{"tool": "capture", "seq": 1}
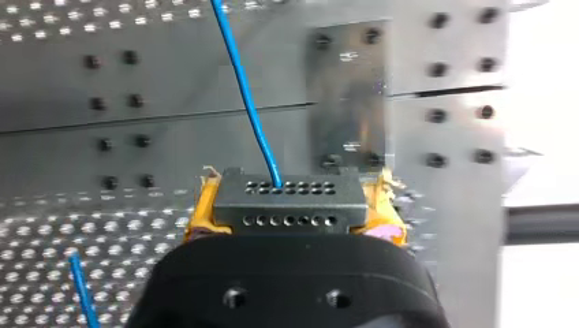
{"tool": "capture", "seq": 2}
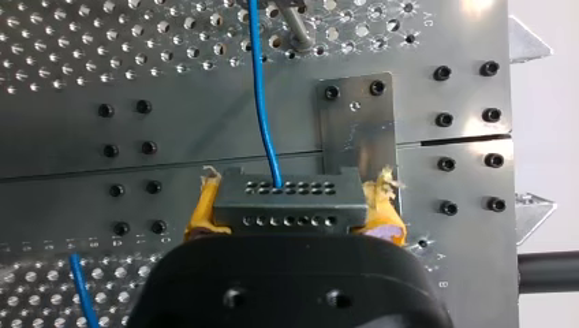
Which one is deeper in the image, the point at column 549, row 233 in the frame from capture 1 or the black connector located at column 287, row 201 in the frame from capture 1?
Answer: That would be the point at column 549, row 233 in the frame from capture 1.
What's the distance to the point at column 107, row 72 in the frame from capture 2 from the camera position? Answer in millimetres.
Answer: Maybe 317 mm.
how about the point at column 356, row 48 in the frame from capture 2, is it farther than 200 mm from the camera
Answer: yes
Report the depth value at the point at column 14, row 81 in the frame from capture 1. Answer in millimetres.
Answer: Depth: 324 mm.
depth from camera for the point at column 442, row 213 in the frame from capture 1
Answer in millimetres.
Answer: About 296 mm.
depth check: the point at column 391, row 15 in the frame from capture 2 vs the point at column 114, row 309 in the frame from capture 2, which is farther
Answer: Farther: the point at column 114, row 309 in the frame from capture 2
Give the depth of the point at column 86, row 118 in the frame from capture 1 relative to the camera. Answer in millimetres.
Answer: I'd say 321 mm.
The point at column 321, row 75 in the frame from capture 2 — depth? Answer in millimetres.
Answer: The point at column 321, row 75 in the frame from capture 2 sits about 293 mm away.
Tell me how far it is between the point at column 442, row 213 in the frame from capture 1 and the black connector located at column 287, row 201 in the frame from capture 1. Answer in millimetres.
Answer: 216 mm or so.
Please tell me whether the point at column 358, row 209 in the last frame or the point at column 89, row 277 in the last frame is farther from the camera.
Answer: The point at column 89, row 277 in the last frame sits farther back.
